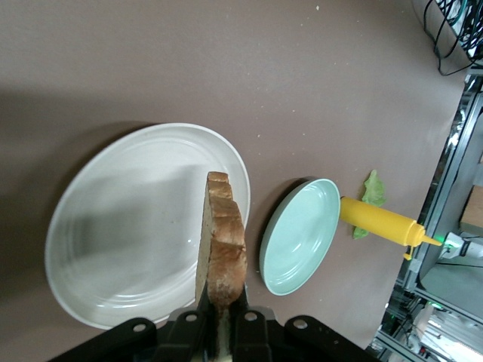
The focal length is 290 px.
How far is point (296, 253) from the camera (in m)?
0.503
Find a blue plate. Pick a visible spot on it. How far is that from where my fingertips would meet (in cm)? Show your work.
Where the fingertips would meet: pixel (225, 294), depth ≈ 16.4 cm
Blue plate: pixel (303, 224), depth ≈ 48.9 cm
Ahead = object depth − fingertip depth = 48.9 − 16.4 = 32.5 cm
Right of the fingertips ≈ 10.9 cm
Down from the fingertips ≈ 0.5 cm
Straight-line distance = √(ahead² + right² + down²) = √(32.5² + 10.9² + 0.5²) = 34.3 cm
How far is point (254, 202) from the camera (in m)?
0.386
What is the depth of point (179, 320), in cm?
11.6
